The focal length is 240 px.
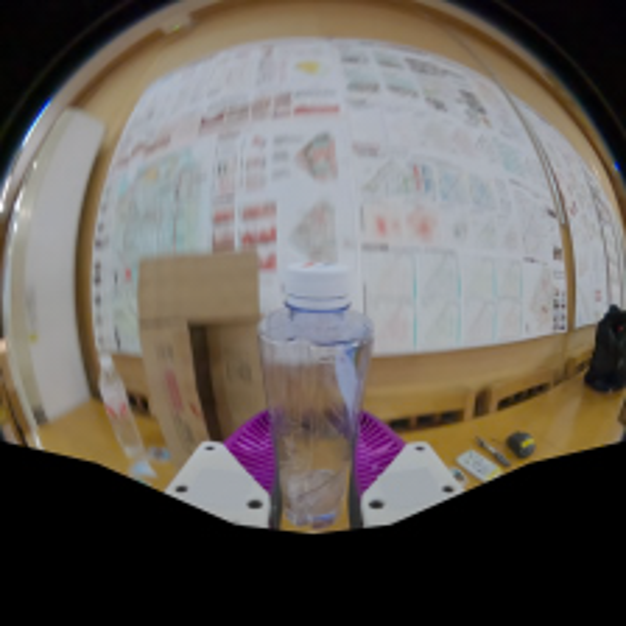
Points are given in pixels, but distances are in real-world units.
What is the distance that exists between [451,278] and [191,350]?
0.562 m

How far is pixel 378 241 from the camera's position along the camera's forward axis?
0.513 m

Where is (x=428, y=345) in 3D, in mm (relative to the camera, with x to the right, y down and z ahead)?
(273, 78, 529)

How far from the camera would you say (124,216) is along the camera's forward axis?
536mm

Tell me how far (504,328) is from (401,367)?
0.327 m

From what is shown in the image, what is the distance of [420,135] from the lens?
47.8cm

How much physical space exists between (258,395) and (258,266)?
0.211 m

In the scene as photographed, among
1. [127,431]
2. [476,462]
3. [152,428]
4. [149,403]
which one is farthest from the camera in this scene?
[149,403]

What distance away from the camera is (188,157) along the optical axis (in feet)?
1.686

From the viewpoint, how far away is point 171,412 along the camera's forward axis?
1.140ft

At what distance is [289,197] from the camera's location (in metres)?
0.511

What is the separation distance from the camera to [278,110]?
49.1cm

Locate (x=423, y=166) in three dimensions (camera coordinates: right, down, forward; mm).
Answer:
(278, -368, 489)

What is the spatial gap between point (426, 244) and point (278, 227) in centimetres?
34.1

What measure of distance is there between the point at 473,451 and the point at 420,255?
0.459 m

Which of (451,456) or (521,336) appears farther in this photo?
(521,336)

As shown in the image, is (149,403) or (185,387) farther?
(149,403)

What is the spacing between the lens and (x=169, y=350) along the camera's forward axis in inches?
13.22

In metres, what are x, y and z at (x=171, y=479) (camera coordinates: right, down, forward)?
(-0.275, 0.325, 0.323)

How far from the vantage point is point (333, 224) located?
51.2 centimetres

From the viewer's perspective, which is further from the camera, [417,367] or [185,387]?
[417,367]

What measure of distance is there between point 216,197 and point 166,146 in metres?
0.318

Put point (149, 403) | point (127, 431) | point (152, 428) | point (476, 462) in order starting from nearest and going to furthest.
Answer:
point (476, 462), point (127, 431), point (152, 428), point (149, 403)
